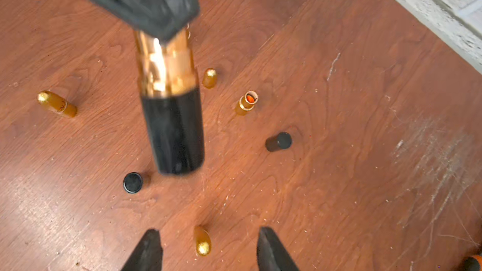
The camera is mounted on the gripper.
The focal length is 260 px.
My fingers vs the black cap near (134, 179): how far apart, left to right?
8cm to the left
how much further does the gripper need to advance to be level with the black cap near (134, 179)
13cm
